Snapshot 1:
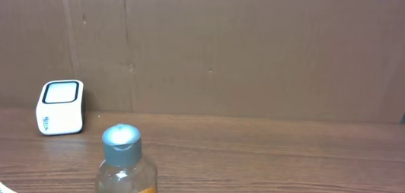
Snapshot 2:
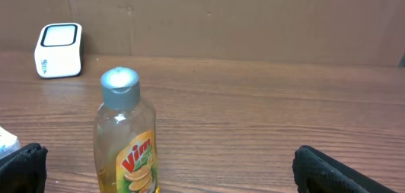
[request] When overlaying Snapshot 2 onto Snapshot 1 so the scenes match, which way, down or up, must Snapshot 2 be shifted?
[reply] down
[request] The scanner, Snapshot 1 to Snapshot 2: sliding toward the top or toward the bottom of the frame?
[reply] toward the top
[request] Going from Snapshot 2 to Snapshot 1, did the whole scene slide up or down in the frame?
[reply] down
